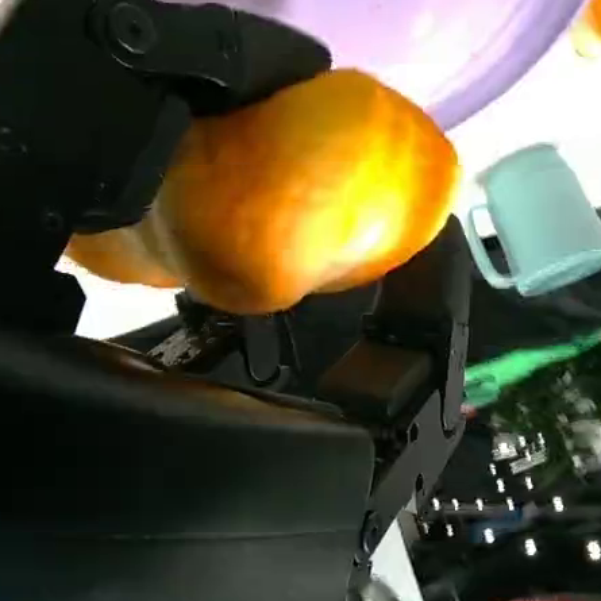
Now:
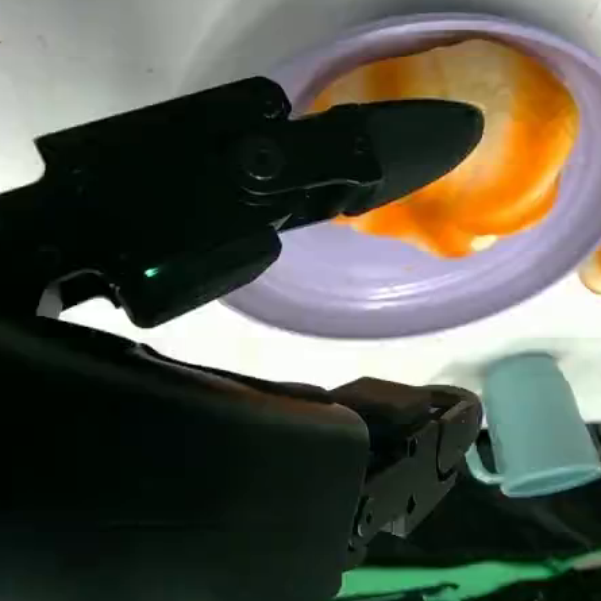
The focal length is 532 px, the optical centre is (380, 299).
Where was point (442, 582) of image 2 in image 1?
[478, 378]
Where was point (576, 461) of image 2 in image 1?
[588, 247]
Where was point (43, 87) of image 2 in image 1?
out of view
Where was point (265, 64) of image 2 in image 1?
out of view
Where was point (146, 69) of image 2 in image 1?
out of view
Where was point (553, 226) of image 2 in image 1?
out of view
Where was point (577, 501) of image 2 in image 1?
[595, 282]
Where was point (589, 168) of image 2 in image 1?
out of view
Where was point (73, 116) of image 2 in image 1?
out of view
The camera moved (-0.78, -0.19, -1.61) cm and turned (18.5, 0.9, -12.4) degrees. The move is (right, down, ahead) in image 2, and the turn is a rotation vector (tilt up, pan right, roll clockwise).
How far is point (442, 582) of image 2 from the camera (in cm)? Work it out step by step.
Match in image 1: (478, 378)
Lens distortion: small
With the camera's turn undone = (478, 378) rotated by (-18.5, -0.9, 12.4) degrees = (439, 589)
Disparity in y = 589 - 582 = 7 px, too small to triangulate
Depth ~ 94.1 cm
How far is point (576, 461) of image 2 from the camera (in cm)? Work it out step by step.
Match in image 1: (588, 247)
Lens distortion: small
With the camera's turn undone = (588, 247) rotated by (-18.5, -0.9, 12.4) degrees = (573, 467)
Disparity in y = 467 - 461 = 6 px, too small to triangulate
Depth ~ 39.5 cm
